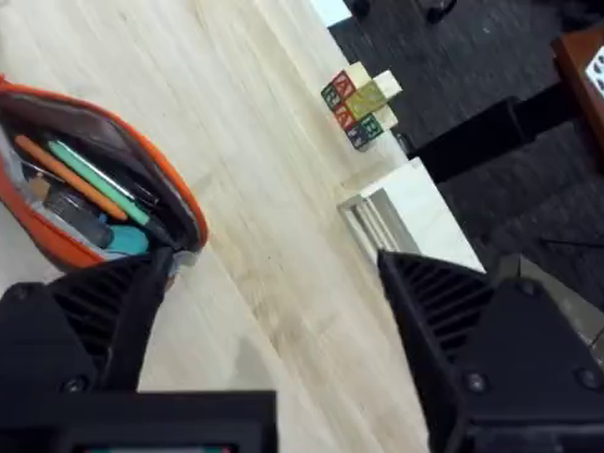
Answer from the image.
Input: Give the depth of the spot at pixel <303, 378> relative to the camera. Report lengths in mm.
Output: 499
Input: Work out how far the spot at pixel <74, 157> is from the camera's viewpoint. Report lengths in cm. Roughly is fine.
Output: 39
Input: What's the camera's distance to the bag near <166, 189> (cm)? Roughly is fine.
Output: 39
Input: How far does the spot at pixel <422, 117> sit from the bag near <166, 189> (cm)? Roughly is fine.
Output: 188
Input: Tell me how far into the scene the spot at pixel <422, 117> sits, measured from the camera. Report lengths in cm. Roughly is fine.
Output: 210
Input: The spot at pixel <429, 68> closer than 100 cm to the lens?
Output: no
